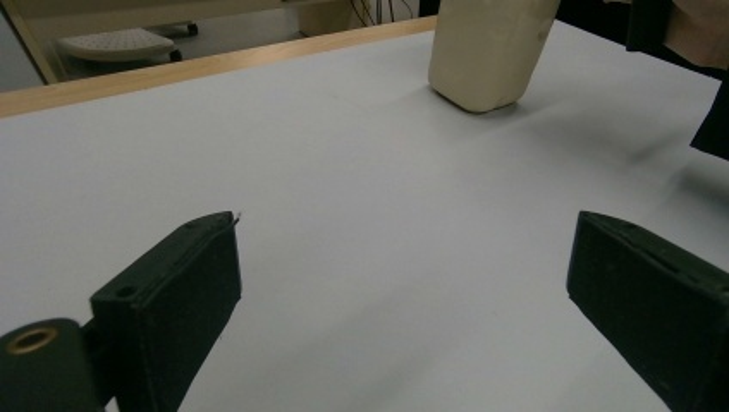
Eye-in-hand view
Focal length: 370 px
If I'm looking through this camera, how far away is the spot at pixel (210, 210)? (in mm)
about 247 mm
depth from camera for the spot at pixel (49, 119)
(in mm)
about 310 mm
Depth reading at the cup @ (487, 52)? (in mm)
about 315 mm
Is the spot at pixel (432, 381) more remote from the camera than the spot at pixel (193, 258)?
yes
